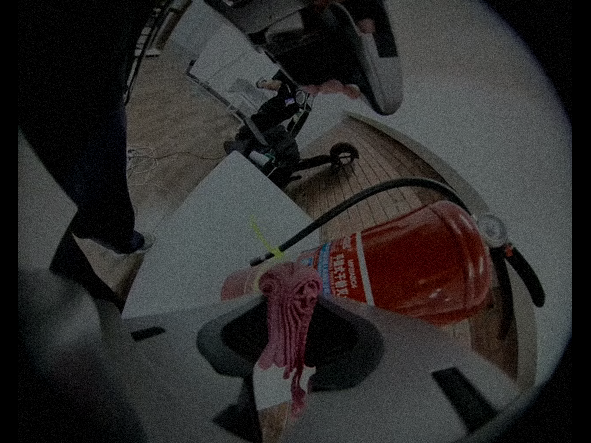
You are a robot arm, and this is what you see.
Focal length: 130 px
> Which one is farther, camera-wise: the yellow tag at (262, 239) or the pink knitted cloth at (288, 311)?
the yellow tag
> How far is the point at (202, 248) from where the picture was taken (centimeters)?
27.7 cm
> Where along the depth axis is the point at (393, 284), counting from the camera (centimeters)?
8.1 cm
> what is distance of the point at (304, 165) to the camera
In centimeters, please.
78.2 cm
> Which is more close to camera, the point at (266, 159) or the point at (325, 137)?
the point at (266, 159)
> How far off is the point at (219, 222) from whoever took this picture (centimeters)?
33.1 cm
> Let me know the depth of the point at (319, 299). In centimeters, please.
8.2 cm
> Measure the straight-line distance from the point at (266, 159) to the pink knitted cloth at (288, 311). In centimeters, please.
110.5 cm
